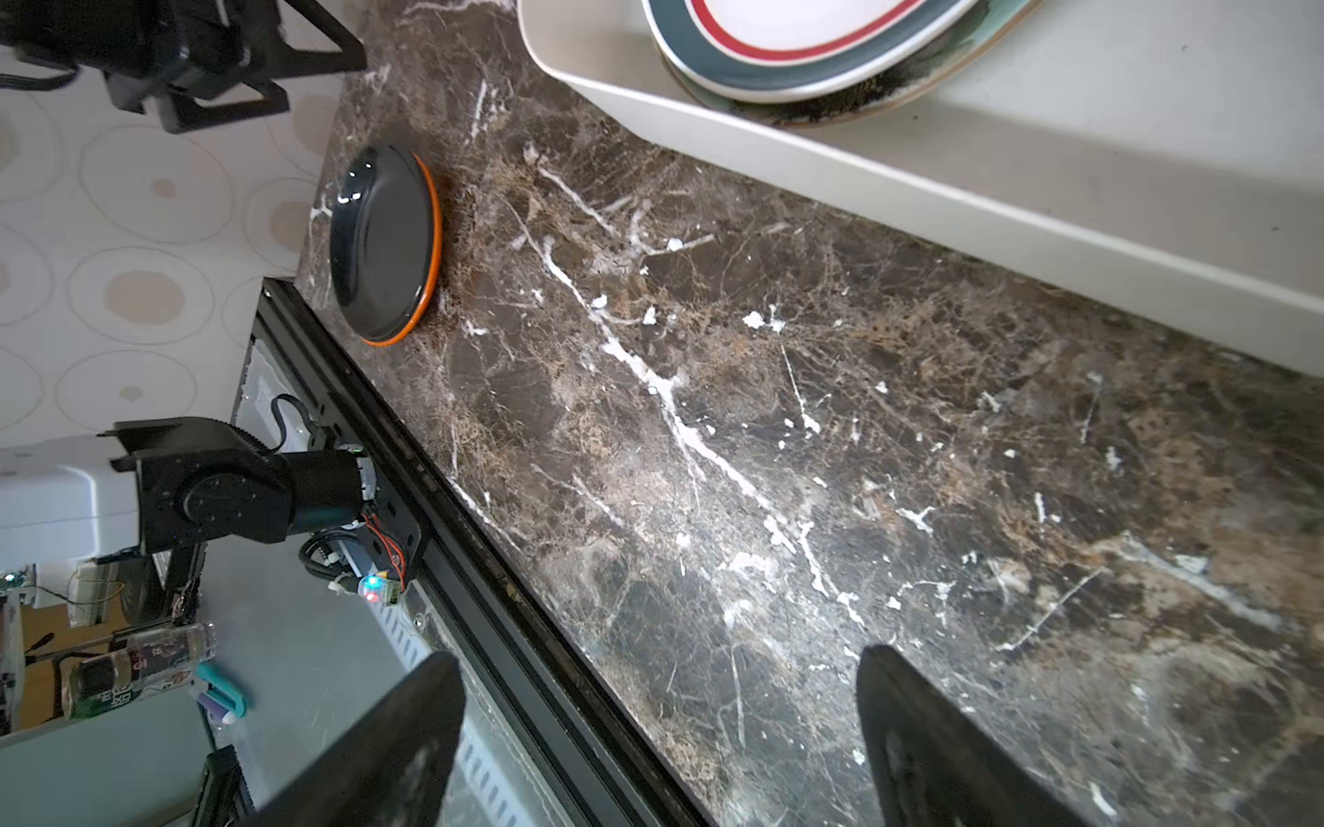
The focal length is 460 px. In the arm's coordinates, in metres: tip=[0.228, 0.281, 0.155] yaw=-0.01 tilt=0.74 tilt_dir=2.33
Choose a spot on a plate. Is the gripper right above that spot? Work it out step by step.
Plate: at (747, 81)
Spot straight below the gripper: (821, 535)
Offset right in the image ≈ -0.019 m
Offset up in the image ≈ 0.185 m
Image right, in the arm's axes = (cos(yaw), sin(yaw)) = (cos(-0.01), sin(-0.01)) = (1.000, -0.010)
Image up, in the arm's axes = (-sin(yaw), cos(yaw)) = (0.010, 1.000)
Move = offset right × image right + offset up × image up = -0.019 × (1.000, -0.010) + 0.185 × (0.010, 1.000) = (-0.017, 0.185) m
Target = tip + move = (0.228, 0.281) + (-0.017, 0.185) = (0.211, 0.466) m
Length of the move = √((-0.017)² + 0.185²) = 0.186 m
Lined up (within 0.02 m)? 0.186 ≥ 0.02, so no
